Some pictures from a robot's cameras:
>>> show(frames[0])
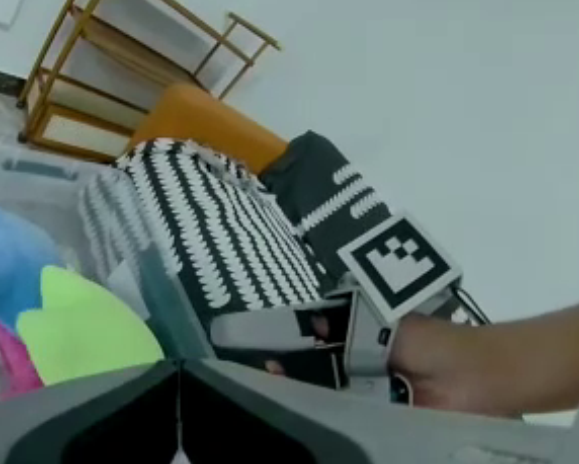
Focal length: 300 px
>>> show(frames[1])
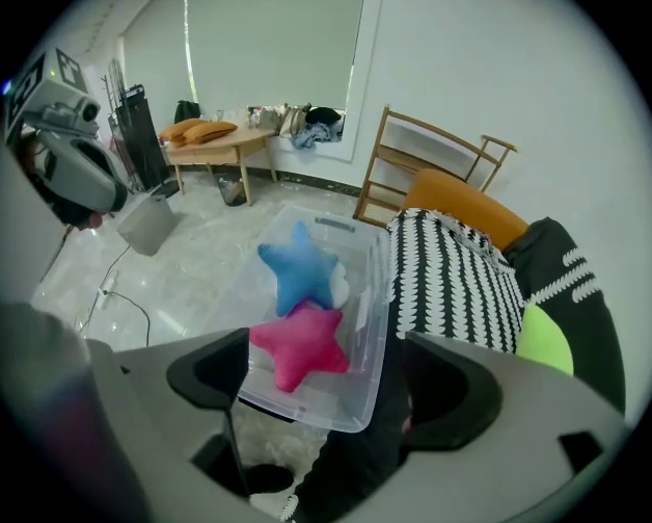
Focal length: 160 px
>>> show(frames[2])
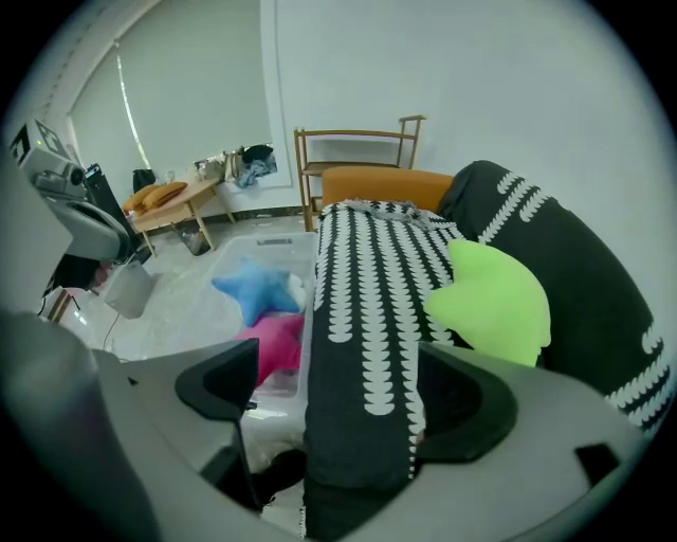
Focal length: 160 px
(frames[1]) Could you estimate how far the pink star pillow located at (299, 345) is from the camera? 0.411 m or so.
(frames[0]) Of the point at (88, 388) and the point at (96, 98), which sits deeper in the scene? That would be the point at (96, 98).
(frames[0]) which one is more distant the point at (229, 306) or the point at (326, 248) The point at (326, 248) is the more distant one.
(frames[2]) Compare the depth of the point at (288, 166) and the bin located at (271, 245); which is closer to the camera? The bin located at (271, 245) is closer.
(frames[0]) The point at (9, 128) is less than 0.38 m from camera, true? No
